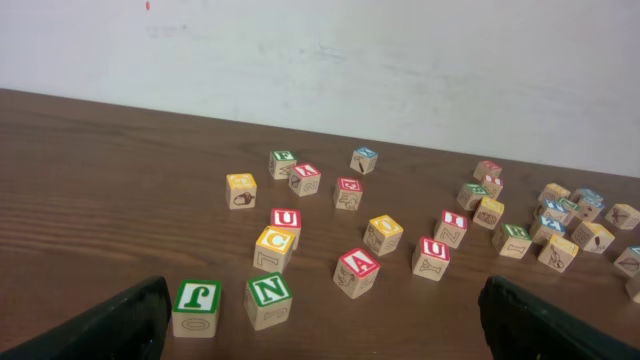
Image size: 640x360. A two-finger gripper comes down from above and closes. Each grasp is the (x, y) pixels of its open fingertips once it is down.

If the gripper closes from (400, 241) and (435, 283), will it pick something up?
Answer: No

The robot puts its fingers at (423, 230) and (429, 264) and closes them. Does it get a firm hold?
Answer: No

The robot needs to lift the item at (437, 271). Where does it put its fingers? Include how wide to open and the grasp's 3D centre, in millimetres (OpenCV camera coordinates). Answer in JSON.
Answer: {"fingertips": [[402, 256], [451, 272]], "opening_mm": 54, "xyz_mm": [114, 91, 354]}

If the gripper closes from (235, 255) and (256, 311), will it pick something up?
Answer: No

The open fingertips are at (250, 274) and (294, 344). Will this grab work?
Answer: Yes

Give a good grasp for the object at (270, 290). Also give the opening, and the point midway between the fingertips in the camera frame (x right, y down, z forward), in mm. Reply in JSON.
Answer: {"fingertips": [[235, 317], [294, 298]], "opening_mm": 53, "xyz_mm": [-46, 106, 271]}

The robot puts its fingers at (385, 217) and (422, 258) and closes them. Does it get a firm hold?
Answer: No

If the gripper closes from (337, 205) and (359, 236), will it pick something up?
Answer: No

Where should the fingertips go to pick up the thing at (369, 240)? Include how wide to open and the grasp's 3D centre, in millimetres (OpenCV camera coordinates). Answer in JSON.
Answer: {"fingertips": [[362, 221], [398, 265]], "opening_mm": 74, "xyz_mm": [65, 69, 371]}

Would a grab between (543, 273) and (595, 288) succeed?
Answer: No

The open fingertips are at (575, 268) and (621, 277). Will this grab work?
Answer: No

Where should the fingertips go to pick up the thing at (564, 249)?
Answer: [[529, 242], [581, 273]]

